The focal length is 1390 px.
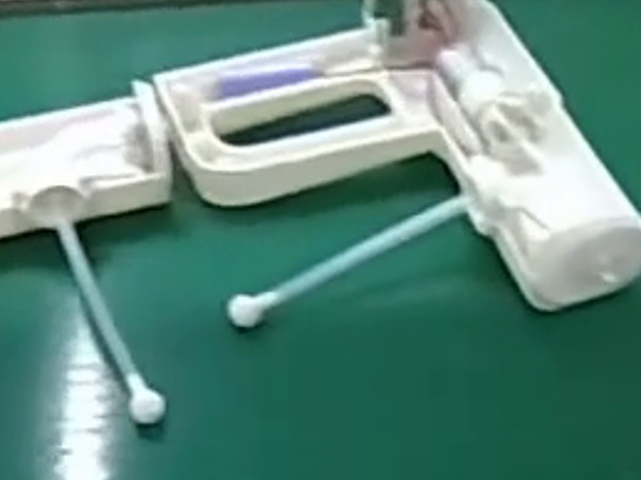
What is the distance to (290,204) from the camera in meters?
0.707

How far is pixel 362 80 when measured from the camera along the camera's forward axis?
0.711 metres

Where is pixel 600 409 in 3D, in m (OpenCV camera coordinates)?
(0.148, 0.090, 0.733)

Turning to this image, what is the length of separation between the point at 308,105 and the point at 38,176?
141 mm

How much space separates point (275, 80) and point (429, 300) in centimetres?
14.1

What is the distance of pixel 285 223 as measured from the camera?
71.3cm

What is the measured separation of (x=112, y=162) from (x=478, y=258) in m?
0.185

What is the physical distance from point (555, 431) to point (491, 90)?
18.7 cm

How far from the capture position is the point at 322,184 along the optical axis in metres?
0.694

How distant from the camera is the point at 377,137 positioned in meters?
0.689

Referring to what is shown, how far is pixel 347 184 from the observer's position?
70.7 centimetres

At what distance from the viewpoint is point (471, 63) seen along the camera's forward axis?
2.328ft

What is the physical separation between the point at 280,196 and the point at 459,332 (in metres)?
0.116

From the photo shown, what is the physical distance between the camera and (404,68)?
724 mm

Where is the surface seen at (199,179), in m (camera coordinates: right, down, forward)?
(-0.061, -0.030, 0.697)

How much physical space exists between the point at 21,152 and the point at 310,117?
0.479ft

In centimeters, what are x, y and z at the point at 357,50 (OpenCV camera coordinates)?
(2.0, -10.1, 73.6)

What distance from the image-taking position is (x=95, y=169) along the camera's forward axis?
2.201 feet
